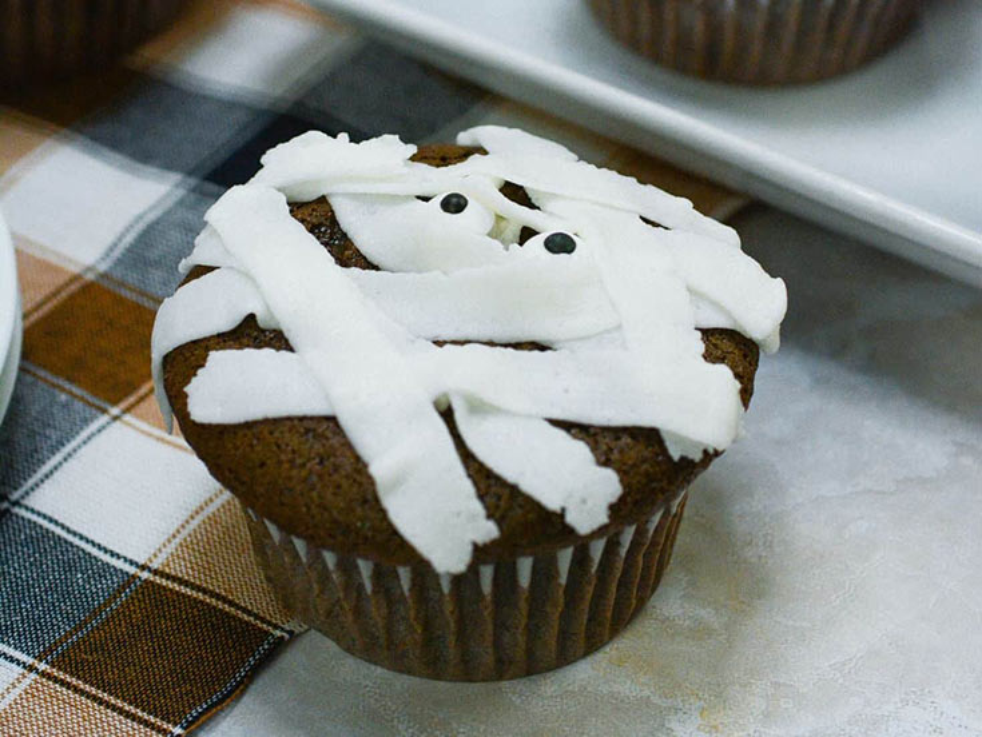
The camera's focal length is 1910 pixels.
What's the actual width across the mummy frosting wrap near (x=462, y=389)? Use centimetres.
~7.1 cm
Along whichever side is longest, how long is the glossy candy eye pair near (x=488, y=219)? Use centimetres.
~1.9 cm
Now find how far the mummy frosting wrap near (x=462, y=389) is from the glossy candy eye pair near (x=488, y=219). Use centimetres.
~3.0 cm
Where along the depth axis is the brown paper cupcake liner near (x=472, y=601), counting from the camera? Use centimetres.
~23.8 cm
